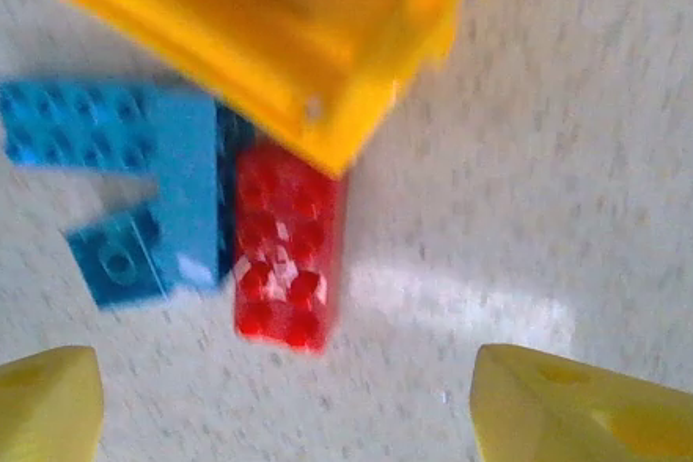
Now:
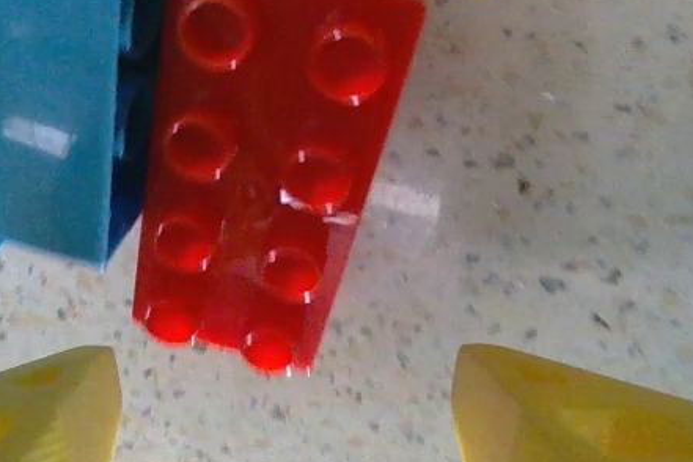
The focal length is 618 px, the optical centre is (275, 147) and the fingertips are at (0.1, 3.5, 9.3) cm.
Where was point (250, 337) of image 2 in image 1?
[287, 332]
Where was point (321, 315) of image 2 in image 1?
[323, 320]
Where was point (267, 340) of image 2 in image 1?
[294, 333]
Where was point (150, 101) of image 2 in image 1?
[234, 222]
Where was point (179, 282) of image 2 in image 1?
[252, 306]
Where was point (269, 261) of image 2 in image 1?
[290, 291]
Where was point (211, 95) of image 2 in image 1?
[256, 218]
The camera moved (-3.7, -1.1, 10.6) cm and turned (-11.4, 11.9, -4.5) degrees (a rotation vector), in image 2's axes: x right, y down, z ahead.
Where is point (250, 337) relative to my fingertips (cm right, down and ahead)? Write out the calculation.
Same point in image 1: (287, 332)
Lens distortion: small
Without the rotation = (287, 332) rotated by (11.4, -11.9, 4.5) degrees = (149, 201)
Disparity in y = 201 − 337 = -136 px
Pixels from centre = 201 − 147 = 54 px
Depth = (focal length × move down − pixels from centre × move ahead) ÷ disparity = (618 × (-1.1) − 54 × 10.6) ÷ (-136) = (-679.8 − 572.4) ÷ (-136) = -1252.2 ÷ (-136) = 9.2 cm
Right of the camera = (x − centre x) × depth ÷ focal length = (250 − 275) × 9.2 ÷ 618 = -0.4 cm
Down from the camera = (y − centre y) × depth ÷ focal length = (337 − 147) × 9.2 ÷ 618 = 2.8 cm
From the fingertips = (right, down, depth) − fingertips = (-0.4, 2.8, 9.2) − (0.1, 3.5, 9.3) = (-0.5, -0.7, -0.1) cm
Would the fingertips close on that exact spot? yes
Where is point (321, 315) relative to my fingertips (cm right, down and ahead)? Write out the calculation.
Same point in image 1: (323, 320)
Lens distortion: small
Without the rotation = (323, 320) rotated by (11.4, -11.9, 4.5) degrees = (186, 191)
Disparity in x = 186 − 321 = -135 px
Pixels from centre = 186 − 275 = -89 px
Depth = (focal length × move right − pixels from centre × move ahead) ÷ disparity = (618 × (-3.7) − (-89) × 10.6) ÷ (-135) = (-2286.6 − (-943.4)) ÷ (-135) = -1343.2 ÷ (-135) = 9.9 cm
Right of the camera = (x − centre x) × depth ÷ focal length = (321 − 275) × 9.9 ÷ 618 = 0.7 cm
Down from the camera = (y − centre y) × depth ÷ focal length = (315 − 147) × 9.9 ÷ 618 = 2.7 cm
From the fingertips = (right, down, depth) − fingertips = (0.7, 2.7, 9.9) − (0.1, 3.5, 9.3) = (0.6, -0.8, 0.6) cm
Would the fingertips close on that exact spot? maybe
